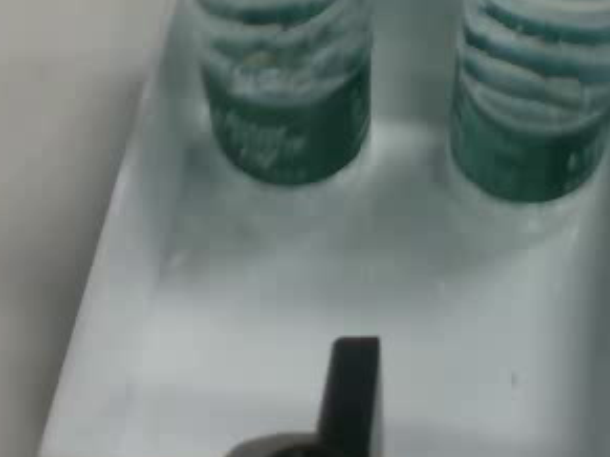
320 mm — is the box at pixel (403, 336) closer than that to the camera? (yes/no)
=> No
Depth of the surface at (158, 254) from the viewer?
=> Approx. 491 mm
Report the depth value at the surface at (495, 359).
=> Approx. 482 mm
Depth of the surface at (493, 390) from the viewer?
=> Approx. 477 mm
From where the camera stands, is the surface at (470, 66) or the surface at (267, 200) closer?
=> The surface at (470, 66)
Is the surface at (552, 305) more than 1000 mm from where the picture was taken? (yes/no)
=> No
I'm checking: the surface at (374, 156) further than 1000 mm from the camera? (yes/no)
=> No
